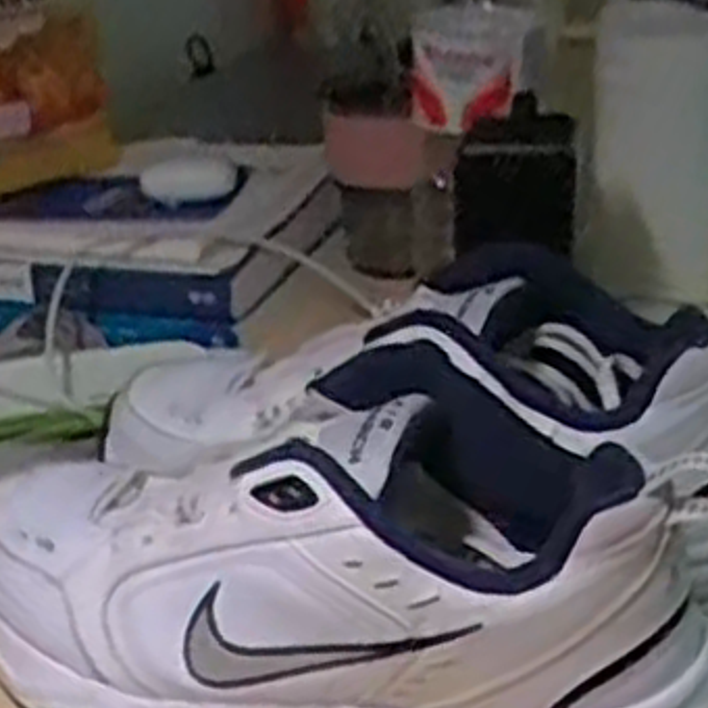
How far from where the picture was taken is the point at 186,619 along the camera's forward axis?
418 millimetres

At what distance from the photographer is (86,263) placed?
2.465 feet

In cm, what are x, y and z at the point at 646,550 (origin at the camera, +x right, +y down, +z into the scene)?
(8.1, 5.5, 37.3)

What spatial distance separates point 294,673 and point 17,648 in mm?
119

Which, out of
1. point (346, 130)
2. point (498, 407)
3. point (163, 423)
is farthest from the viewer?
point (346, 130)

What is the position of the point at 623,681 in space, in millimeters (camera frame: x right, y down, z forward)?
(78, 95, 386)

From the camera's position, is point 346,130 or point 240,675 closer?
point 240,675

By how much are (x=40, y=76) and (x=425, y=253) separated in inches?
10.61

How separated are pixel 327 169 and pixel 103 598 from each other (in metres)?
0.428

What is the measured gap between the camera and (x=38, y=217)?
0.787m

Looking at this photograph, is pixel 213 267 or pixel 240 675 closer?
pixel 240 675

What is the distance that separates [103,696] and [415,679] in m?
0.114

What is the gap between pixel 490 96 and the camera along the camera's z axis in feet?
2.234

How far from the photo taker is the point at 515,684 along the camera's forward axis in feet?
1.259

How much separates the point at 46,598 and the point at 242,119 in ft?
3.519

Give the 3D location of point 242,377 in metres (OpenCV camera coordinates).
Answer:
(-0.046, 0.010, 0.554)

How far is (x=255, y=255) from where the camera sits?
74.6cm

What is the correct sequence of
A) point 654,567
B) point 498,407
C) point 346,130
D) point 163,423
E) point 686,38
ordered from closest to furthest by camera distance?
point 654,567 < point 498,407 < point 163,423 < point 686,38 < point 346,130

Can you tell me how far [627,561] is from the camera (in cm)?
37.1

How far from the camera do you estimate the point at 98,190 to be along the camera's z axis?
2.587 feet

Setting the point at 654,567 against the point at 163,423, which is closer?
the point at 654,567

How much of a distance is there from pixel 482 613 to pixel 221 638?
8.8 cm

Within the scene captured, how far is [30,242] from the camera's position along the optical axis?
776 mm
